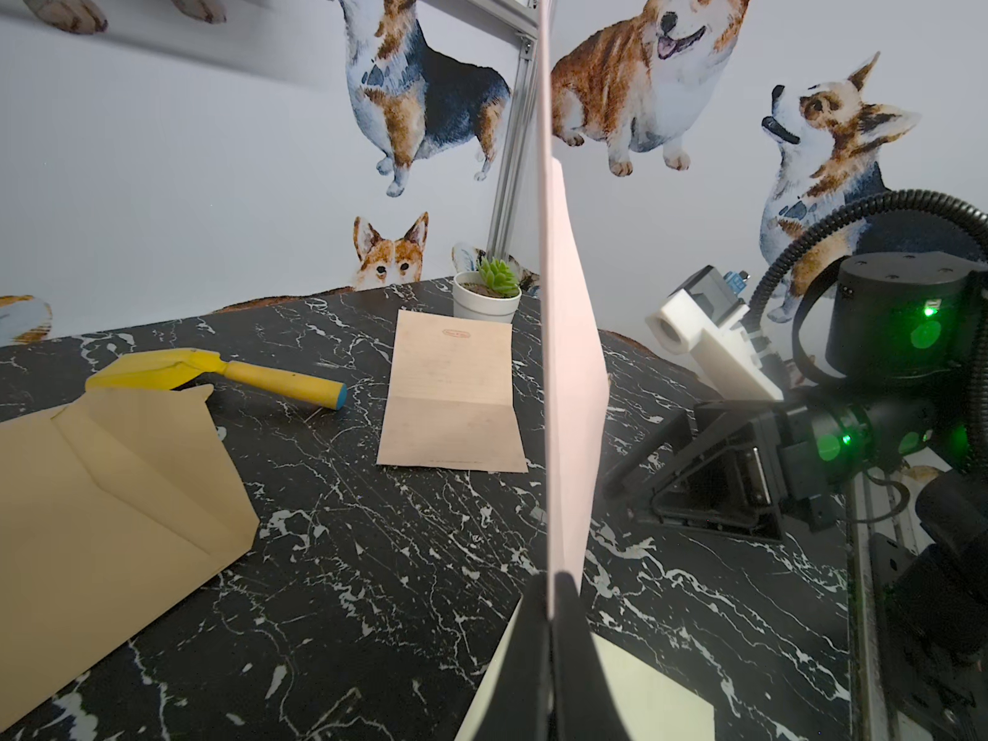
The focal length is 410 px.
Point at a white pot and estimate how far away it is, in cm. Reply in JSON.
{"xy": [473, 307], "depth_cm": 52.6}
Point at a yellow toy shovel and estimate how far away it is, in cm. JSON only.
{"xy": [160, 368], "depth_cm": 35.3}
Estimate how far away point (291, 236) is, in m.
0.561
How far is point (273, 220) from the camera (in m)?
0.536
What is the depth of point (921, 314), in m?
0.210
